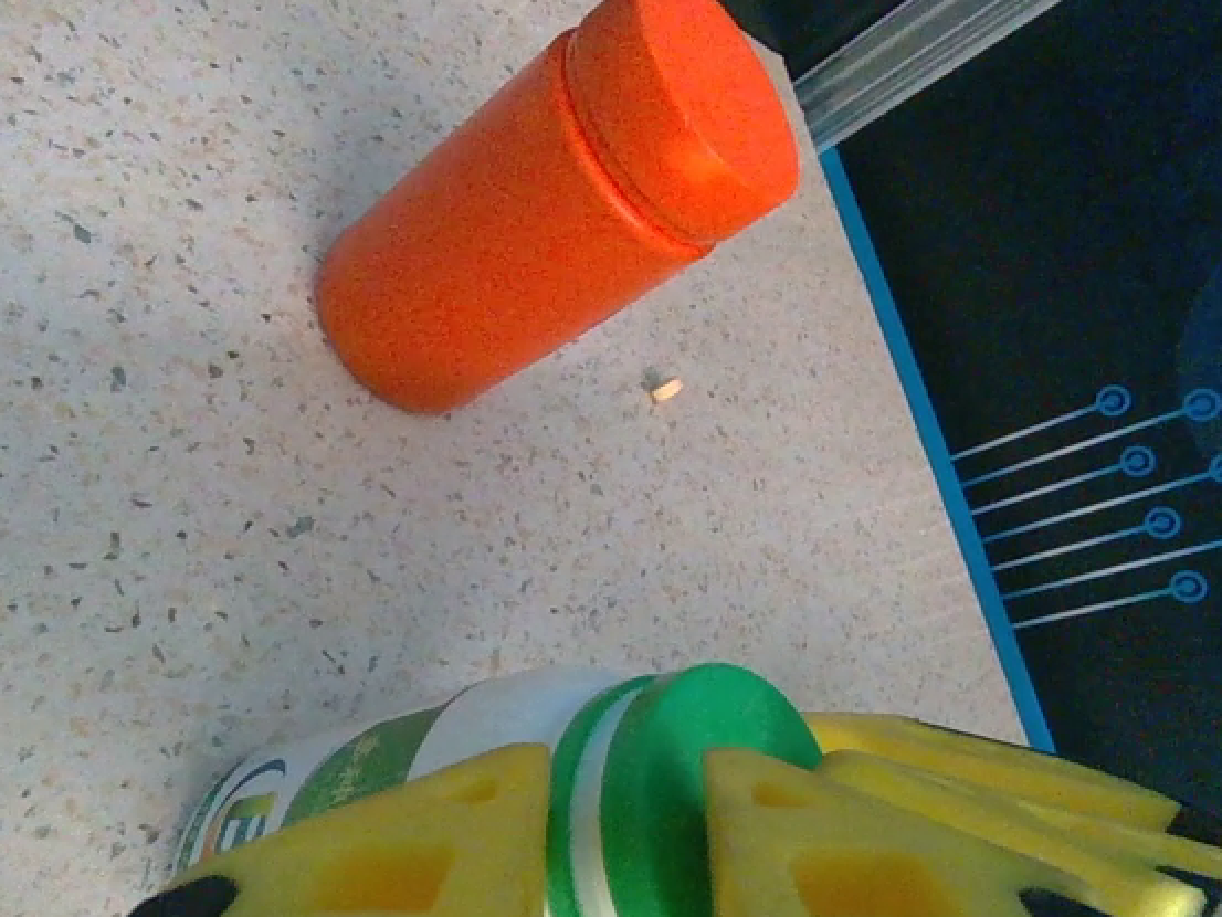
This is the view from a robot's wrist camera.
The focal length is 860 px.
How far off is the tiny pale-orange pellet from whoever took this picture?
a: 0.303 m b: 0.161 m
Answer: a
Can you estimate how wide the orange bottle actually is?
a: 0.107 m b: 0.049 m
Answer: b
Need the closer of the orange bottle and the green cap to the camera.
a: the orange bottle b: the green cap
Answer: b
